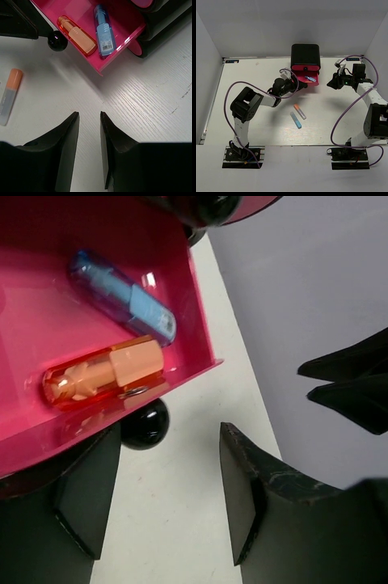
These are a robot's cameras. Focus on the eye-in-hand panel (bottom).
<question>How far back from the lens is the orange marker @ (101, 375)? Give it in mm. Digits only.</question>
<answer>151</answer>
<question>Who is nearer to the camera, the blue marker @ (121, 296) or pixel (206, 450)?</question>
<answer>blue marker @ (121, 296)</answer>
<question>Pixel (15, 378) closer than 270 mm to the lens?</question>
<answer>Yep</answer>
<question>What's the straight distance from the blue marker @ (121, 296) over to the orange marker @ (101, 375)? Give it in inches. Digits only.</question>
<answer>2.0</answer>
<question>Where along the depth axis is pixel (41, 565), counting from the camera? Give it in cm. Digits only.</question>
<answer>6.8</answer>
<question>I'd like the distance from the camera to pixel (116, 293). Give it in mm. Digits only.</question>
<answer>173</answer>
